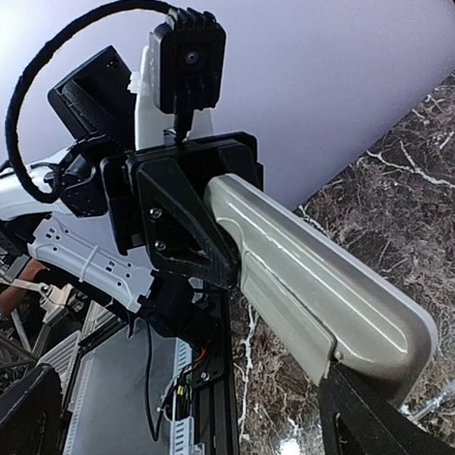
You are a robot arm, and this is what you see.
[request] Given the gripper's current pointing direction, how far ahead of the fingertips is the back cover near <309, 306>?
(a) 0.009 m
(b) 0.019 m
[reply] b
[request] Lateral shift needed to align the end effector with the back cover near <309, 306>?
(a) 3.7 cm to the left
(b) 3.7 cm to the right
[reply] b
